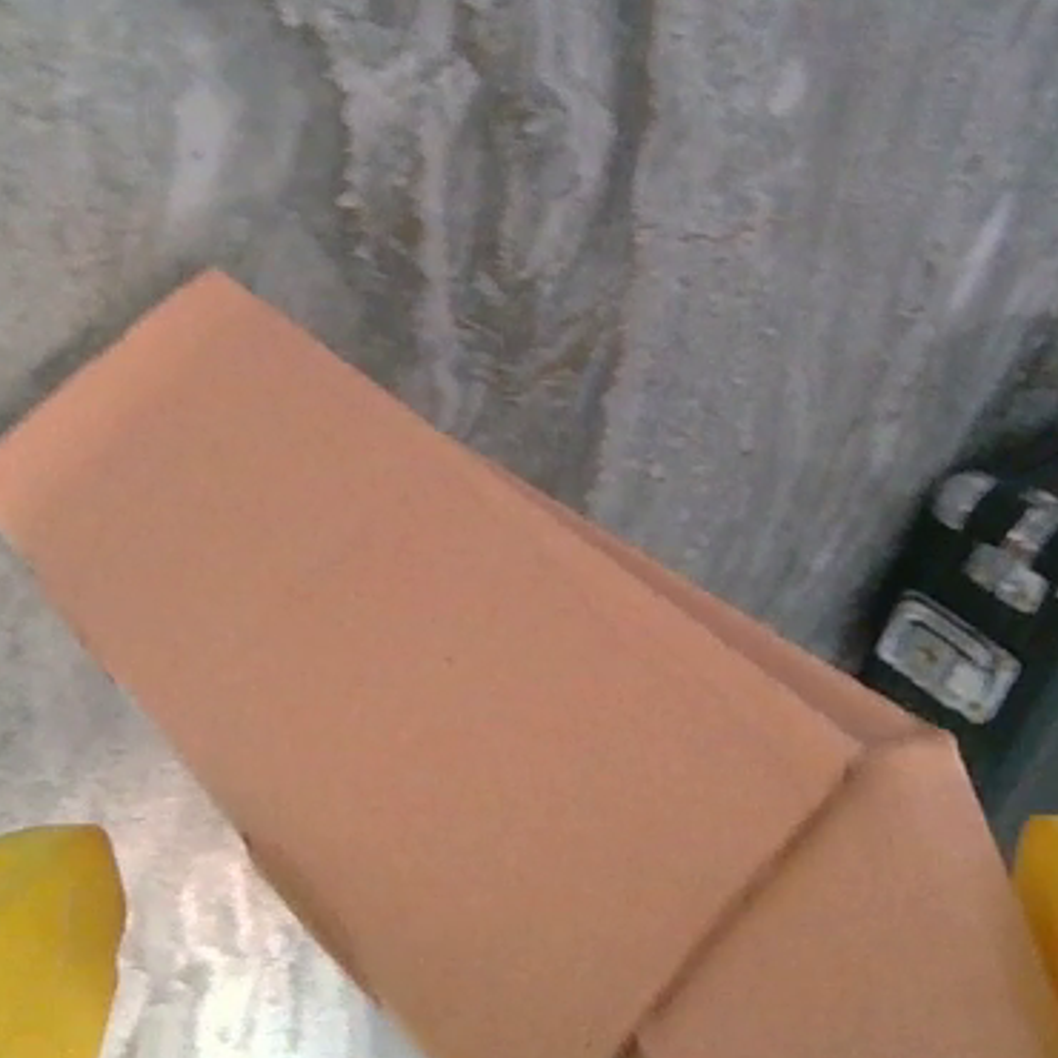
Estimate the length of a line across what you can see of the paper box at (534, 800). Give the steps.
True size: about 4.6 cm
Opposite edges: (350, 969), (736, 616)
Apparent size = sqrt((736 - 350)^2 + (969 - 616)^2) = 523 px
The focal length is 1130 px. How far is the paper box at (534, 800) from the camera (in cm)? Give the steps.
Distance from the camera = focal length * true size / apparent size = 1130 * 4.6 / 523 = 9.9 cm
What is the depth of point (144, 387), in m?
0.125
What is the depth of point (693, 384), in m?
0.237
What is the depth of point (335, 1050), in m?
0.286
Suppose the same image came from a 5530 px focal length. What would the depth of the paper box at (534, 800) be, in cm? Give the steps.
Distance from the camera = focal length * true size / apparent size = 5530 * 4.6 / 523 = 48.6 cm
